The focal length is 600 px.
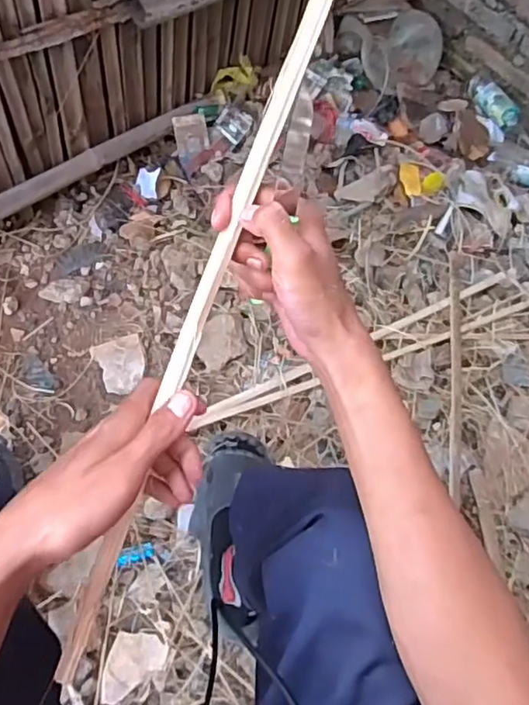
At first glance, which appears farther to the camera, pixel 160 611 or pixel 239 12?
pixel 239 12

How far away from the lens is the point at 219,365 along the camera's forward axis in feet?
3.680

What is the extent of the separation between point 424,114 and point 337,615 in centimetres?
126.6

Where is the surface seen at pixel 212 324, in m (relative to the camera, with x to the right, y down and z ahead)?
(-0.105, -0.060, 1.144)

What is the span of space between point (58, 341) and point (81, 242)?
237 mm

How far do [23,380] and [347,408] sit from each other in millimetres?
820

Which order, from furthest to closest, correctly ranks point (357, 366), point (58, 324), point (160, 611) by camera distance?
point (58, 324) → point (160, 611) → point (357, 366)

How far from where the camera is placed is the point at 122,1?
984 mm

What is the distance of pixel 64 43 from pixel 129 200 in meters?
0.369

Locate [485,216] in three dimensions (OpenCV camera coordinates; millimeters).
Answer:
(483, -310, 1356)

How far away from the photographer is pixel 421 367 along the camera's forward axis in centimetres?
115.9

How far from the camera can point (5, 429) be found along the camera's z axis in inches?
40.69

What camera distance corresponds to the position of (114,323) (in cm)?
114.4

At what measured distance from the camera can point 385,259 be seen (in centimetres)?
125.4

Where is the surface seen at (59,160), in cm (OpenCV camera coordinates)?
(-43.1, -40.2, 117.2)

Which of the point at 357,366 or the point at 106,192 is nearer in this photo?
the point at 357,366

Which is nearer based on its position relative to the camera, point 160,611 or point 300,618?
point 300,618

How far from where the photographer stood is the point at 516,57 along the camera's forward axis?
1419 mm

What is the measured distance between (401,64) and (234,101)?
48.5 cm

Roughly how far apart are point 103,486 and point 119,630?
0.678 m

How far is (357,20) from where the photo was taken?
4.681 ft

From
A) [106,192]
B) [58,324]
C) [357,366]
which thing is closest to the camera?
[357,366]

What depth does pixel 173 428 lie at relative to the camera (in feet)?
1.231
